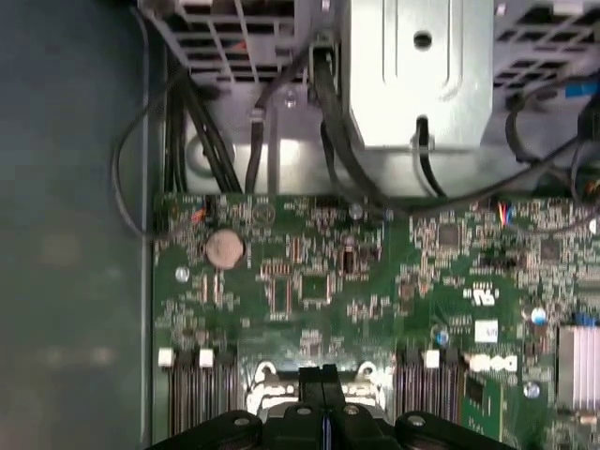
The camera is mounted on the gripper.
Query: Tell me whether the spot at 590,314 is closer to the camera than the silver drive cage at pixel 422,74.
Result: No.
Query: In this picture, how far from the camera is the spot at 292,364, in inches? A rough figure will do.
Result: 8in.
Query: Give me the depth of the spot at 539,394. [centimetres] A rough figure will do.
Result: 21cm.
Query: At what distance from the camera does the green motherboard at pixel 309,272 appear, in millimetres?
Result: 204mm.
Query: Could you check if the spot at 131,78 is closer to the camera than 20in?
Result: Yes.
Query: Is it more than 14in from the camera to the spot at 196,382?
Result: No.
